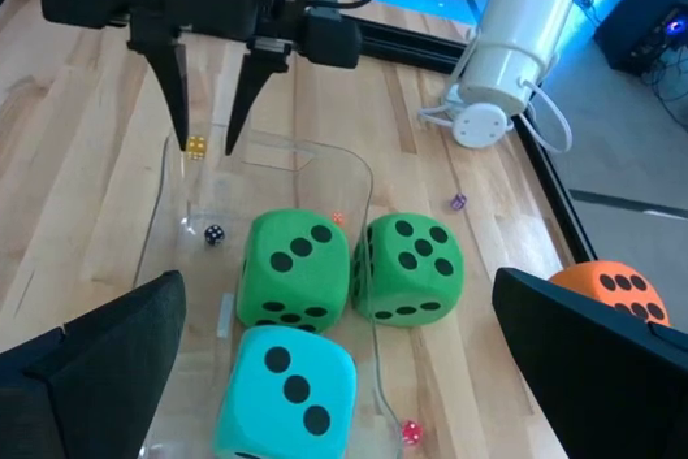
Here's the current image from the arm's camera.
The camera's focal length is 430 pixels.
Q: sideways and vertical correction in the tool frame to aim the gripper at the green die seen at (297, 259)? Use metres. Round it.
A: left: 0.02 metres; down: 0.08 metres
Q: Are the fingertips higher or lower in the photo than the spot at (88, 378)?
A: higher
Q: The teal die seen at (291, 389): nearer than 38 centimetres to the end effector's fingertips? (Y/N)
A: Y
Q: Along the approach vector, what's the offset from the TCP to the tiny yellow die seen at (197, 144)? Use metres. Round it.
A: around 0.20 metres
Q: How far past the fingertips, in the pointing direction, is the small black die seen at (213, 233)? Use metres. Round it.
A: around 0.27 metres
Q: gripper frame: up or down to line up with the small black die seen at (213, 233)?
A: down
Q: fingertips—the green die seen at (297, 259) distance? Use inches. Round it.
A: around 8 inches
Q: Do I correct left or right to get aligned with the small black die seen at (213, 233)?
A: left
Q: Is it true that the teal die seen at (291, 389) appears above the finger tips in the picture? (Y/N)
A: N
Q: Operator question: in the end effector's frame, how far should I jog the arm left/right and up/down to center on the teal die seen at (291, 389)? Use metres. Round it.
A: left: 0.02 metres; down: 0.13 metres
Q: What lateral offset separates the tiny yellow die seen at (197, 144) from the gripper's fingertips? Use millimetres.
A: left: 90 millimetres
